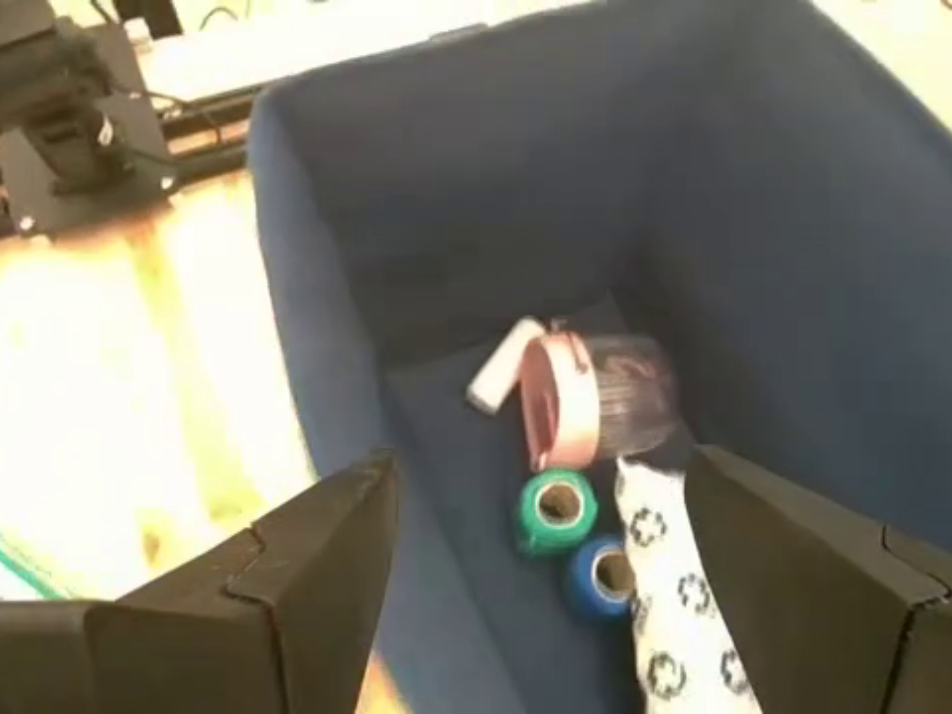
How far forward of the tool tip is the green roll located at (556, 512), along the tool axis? 258 millimetres
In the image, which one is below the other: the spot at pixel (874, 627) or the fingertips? the spot at pixel (874, 627)
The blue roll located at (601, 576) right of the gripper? yes
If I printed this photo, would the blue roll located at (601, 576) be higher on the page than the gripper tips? no
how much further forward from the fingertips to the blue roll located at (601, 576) 227 millimetres
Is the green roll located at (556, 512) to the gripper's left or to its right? right
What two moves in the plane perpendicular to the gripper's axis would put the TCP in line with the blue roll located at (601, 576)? right: 63 millimetres / down: 204 millimetres
